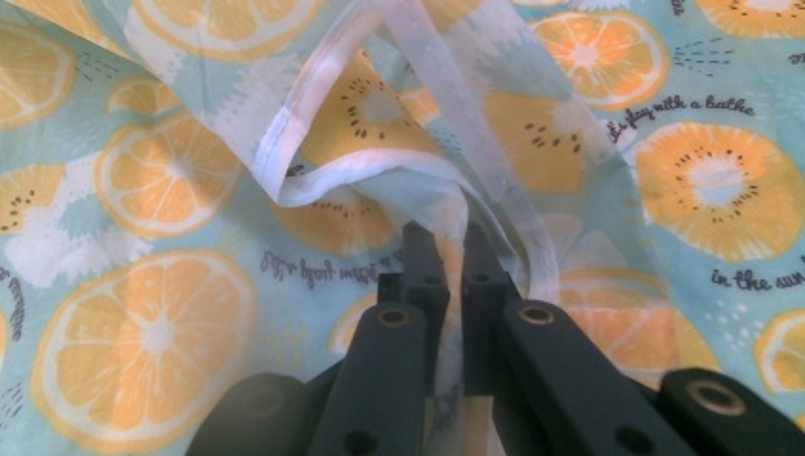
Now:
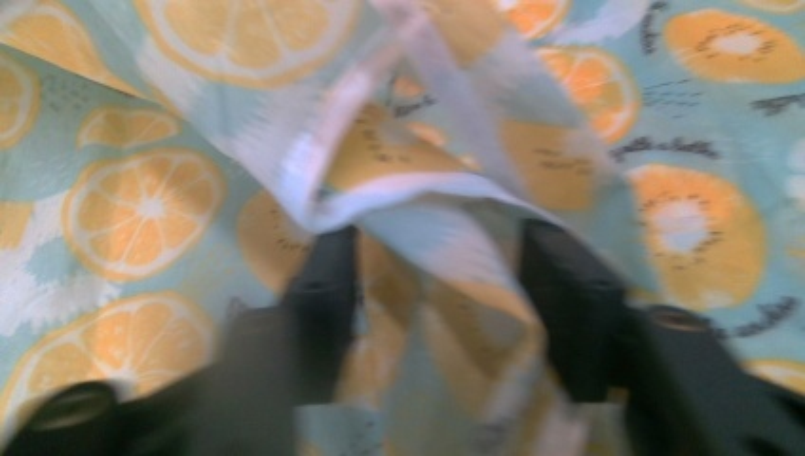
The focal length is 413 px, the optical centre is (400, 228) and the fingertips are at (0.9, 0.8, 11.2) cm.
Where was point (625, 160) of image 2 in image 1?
[656, 118]
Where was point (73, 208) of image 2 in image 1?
[105, 167]
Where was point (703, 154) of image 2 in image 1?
[738, 111]
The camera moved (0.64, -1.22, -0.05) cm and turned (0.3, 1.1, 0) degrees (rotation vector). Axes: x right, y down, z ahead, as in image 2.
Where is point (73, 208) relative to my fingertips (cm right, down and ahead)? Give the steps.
Same point in image 1: (105, 167)
Lens distortion: small
Without the rotation = (105, 167) rotated by (-0.3, -1.1, 0) degrees = (93, 168)
Parallax in y = 168 - 208 = -40 px
Pixels from centre = 168 - 228 = -60 px
Depth = (focal length * move down - pixels from centre * move ahead) / parallax = (413 * (-1.22) - (-60) * (-0.05)) / (-40) = (-503.86 - 3) / (-40) = -506.86 / (-40) = 12.7 cm
Right of the camera = (x - centre x) * depth / focal length = (73 - 400) * 12.7 / 413 = -10.1 cm
Down from the camera = (y - centre y) * depth / focal length = (208 - 228) * 12.7 / 413 = -0.6 cm
From the fingertips = (right, down, depth) - fingertips = (-10.1, -0.6, 12.7) - (0.9, 0.8, 11.2) = (-11.0, -1.4, 1.5) cm
Would the fingertips close on that exact spot? no
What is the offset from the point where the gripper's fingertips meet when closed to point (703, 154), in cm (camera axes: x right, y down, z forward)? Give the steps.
Same point in image 1: (738, 111)
Lens distortion: small
Without the rotation = (738, 111) rotated by (-0.3, -1.1, 0) degrees = (724, 115)
Parallax in y = 115 - 154 = -39 px
Pixels from centre = 115 - 228 = -113 px
Depth = (focal length * move down - pixels from centre * move ahead) / parallax = (413 * (-1.22) - (-113) * (-0.05)) / (-39) = (-503.86 - 5.65) / (-39) = -509.51 / (-39) = 13.1 cm
Right of the camera = (x - centre x) * depth / focal length = (703 - 400) * 13.1 / 413 = 9.6 cm
Down from the camera = (y - centre y) * depth / focal length = (154 - 228) * 13.1 / 413 = -2.3 cm
From the fingertips = (right, down, depth) - fingertips = (9.6, -2.3, 13.1) - (0.9, 0.8, 11.2) = (8.7, -3.1, 1.9) cm
Would the fingertips close on that exact spot? no
